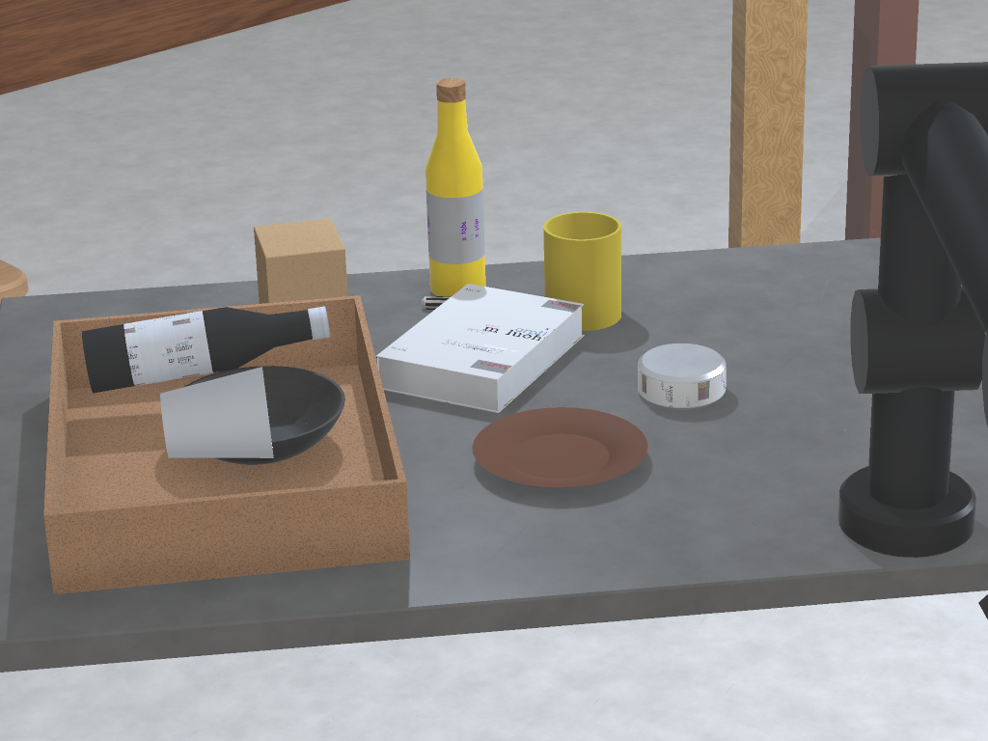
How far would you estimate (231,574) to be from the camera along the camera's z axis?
77.50 inches

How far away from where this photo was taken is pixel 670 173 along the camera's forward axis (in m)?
4.76

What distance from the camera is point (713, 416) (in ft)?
7.28

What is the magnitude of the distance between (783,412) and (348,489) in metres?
0.48

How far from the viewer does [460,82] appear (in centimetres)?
241.6

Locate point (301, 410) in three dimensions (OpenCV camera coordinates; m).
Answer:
(-0.183, 0.038, 2.216)

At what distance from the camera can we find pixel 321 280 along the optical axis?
7.777ft

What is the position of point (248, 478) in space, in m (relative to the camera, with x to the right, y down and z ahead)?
(-0.223, 0.098, 2.125)

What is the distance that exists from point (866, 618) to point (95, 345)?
4.515 feet

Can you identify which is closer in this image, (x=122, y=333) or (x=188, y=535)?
(x=188, y=535)

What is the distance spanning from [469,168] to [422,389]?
11.19 inches

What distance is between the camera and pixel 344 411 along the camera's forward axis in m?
2.24

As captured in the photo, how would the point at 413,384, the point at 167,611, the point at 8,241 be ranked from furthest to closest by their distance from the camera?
the point at 8,241
the point at 413,384
the point at 167,611

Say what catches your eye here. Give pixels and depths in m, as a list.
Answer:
- mug [585, 265]: 2.374 m
- cup [218, 418]: 2.023 m

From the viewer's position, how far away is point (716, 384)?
2233mm

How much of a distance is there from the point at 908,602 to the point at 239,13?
3020mm

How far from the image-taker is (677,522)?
2.04 m
